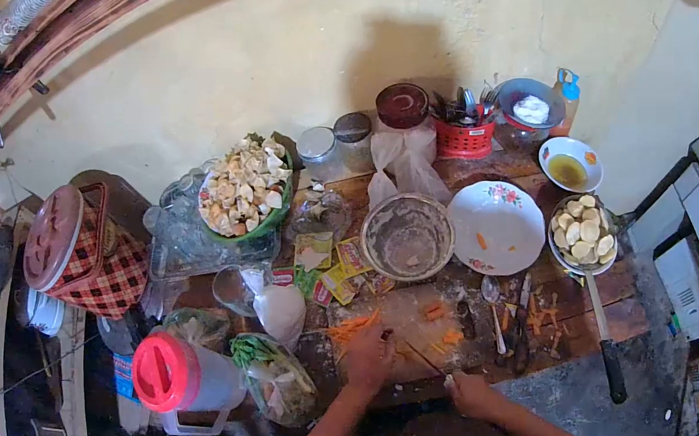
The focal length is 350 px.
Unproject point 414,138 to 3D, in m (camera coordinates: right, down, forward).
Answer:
(0.117, -0.145, 0.626)

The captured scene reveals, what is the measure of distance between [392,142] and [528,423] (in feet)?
1.716

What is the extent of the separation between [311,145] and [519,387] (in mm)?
1206

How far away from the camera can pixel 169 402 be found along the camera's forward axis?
440 millimetres

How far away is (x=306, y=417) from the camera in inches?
21.23

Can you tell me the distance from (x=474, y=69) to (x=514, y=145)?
0.217 metres

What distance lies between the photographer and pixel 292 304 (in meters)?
0.622

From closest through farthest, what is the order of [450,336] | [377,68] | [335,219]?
[450,336]
[377,68]
[335,219]

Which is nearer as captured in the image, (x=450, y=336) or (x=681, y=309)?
(x=450, y=336)

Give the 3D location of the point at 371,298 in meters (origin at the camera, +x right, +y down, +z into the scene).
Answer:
(0.041, 0.158, 0.681)

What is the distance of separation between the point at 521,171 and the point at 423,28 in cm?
41.4

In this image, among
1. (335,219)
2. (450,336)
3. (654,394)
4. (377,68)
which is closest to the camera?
(450,336)

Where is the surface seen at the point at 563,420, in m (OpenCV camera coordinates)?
(0.847, 0.835, 1.066)

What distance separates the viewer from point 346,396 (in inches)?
19.45

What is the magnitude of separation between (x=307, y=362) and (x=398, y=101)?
1.786ft

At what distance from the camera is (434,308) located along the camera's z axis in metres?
0.638

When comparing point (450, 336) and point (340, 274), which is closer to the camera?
point (450, 336)

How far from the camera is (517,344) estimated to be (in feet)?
1.899

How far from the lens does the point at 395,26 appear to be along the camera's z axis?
596 millimetres

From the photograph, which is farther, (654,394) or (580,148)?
(654,394)

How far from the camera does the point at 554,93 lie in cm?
67.6

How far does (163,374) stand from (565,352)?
71.8 centimetres

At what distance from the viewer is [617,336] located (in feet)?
1.834
